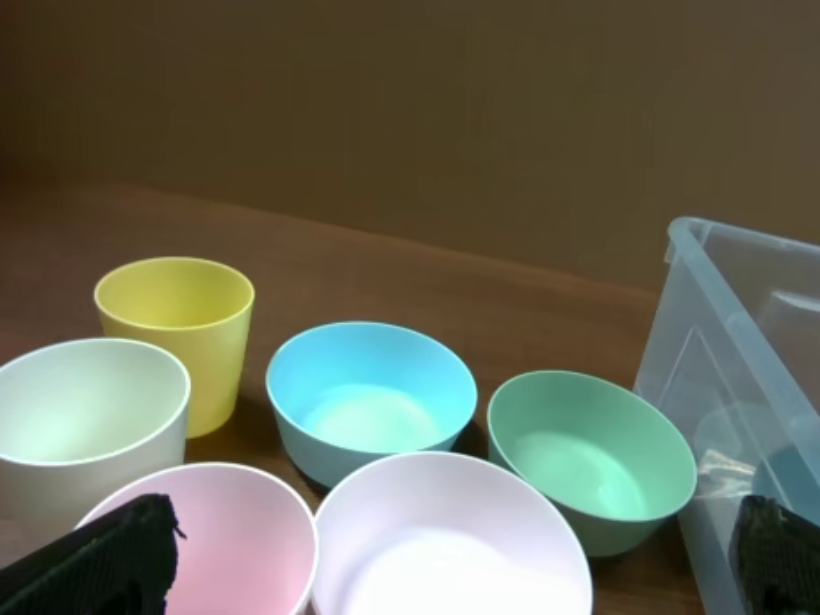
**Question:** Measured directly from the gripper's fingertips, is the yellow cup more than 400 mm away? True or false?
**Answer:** False.

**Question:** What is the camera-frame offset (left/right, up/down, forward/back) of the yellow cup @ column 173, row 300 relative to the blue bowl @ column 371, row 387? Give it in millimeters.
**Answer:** left: 107; up: 57; back: 54

